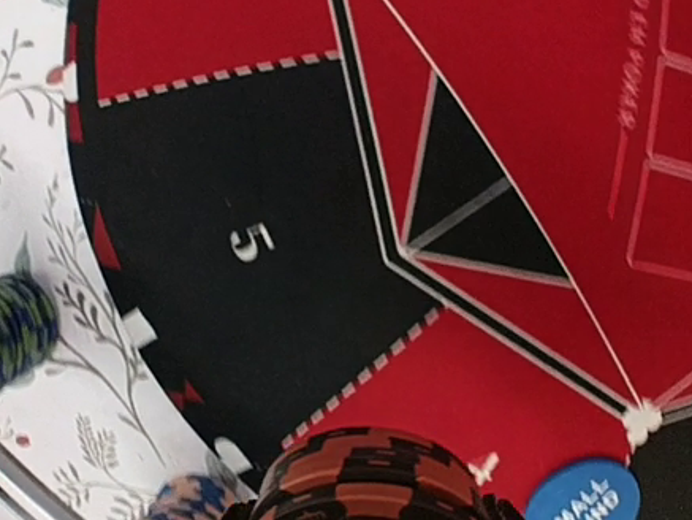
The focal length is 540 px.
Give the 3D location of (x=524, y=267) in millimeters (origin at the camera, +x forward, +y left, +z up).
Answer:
(169, -58, -2)

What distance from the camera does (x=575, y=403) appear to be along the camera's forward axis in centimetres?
17.4

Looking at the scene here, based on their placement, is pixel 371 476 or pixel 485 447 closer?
pixel 371 476

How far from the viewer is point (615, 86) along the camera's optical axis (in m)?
0.158

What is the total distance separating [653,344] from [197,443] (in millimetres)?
171

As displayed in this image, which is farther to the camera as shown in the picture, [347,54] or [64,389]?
[64,389]

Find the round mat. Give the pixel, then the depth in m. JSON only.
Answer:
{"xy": [520, 191], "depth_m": 0.166}

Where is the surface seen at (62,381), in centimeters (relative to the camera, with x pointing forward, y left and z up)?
(19.4, 11.4, -4.9)

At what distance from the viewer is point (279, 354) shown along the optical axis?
18.1 centimetres

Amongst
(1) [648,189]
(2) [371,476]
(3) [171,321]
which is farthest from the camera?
(3) [171,321]

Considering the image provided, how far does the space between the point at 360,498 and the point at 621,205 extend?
13.9cm

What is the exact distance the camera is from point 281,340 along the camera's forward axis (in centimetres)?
18.0

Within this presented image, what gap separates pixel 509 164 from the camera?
165 mm

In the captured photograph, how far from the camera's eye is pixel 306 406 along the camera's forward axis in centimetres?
18.3

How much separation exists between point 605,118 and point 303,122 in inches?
3.93

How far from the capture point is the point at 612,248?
0.166 meters

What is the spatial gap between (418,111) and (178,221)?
0.288 feet

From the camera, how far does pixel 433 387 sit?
178mm
